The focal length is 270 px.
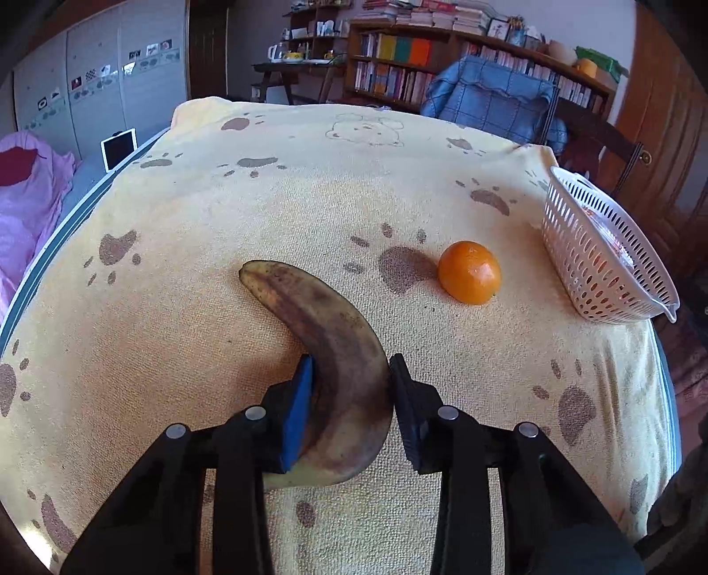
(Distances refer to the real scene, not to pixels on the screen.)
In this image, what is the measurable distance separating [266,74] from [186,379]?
2.993m

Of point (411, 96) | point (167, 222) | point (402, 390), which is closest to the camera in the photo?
point (402, 390)

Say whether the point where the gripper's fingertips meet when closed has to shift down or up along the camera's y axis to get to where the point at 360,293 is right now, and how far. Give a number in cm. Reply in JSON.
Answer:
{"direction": "up", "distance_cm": 3.4}

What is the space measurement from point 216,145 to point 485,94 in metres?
1.103

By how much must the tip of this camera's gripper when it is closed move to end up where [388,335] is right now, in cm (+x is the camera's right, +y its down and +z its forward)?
(2.0, -1.1, 1.7)

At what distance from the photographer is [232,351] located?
131mm

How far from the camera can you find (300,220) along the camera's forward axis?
0.194 m

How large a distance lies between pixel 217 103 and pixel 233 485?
0.488 meters

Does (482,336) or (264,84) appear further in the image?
(264,84)

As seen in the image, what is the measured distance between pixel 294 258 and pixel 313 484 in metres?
0.131

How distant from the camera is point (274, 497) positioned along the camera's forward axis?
90 mm

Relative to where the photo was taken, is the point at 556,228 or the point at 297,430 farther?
the point at 556,228

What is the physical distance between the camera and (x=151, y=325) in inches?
5.15

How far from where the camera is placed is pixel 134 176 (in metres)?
0.212

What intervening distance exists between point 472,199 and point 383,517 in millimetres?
266

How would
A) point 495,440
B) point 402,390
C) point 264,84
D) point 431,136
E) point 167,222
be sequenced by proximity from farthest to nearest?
point 264,84
point 431,136
point 167,222
point 402,390
point 495,440

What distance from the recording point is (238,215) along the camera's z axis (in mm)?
191

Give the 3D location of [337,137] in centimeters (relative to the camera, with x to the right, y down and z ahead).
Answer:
(-1.7, -18.8, 29.4)

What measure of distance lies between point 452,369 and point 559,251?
0.507 ft

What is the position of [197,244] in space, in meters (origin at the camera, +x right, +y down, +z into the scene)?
(-0.111, -0.034, 0.171)

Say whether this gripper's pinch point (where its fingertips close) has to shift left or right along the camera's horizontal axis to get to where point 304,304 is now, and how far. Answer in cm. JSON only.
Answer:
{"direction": "left", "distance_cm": 2.1}

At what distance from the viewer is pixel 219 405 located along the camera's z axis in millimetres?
112

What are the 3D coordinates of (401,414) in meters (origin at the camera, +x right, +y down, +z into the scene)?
(0.018, 0.043, 0.089)

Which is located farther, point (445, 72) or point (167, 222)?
point (445, 72)

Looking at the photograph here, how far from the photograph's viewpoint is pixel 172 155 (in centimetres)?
26.7

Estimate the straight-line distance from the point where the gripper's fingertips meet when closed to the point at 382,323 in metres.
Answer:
0.032

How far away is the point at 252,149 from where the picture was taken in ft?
0.859
